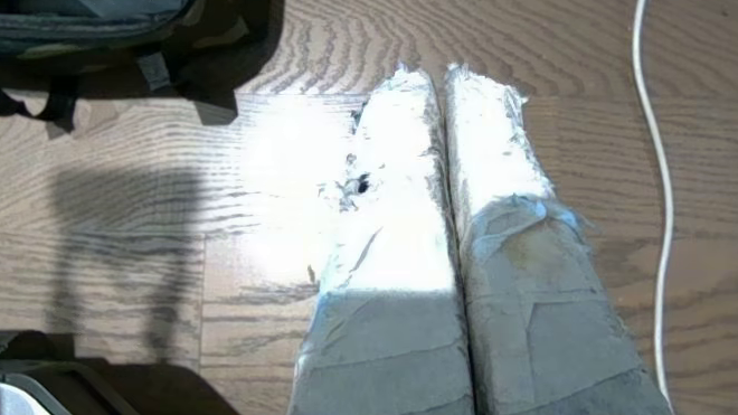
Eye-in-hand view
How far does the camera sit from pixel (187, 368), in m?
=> 0.683 m
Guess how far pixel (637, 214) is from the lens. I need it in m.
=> 0.672 m
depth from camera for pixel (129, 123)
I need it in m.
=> 0.703 m
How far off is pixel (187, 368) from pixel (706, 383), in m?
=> 0.474 m
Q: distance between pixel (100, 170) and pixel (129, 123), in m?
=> 0.053 m
